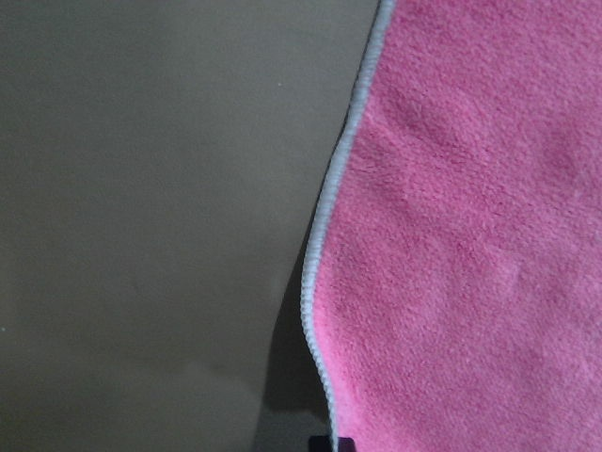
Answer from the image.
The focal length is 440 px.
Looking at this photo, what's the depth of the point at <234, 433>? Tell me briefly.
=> 0.183 m, roughly.
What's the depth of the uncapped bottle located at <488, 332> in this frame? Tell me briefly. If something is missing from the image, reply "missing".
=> missing
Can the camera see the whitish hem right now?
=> yep
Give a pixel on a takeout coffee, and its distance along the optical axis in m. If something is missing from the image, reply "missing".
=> missing
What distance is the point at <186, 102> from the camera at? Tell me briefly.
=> Close to 0.171 m.
